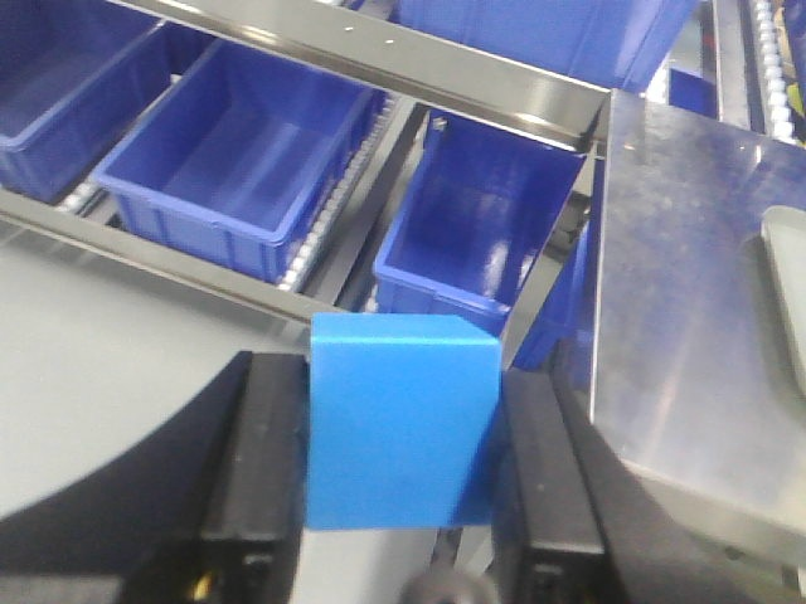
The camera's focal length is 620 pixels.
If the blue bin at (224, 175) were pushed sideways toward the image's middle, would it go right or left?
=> right
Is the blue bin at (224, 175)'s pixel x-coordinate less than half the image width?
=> yes
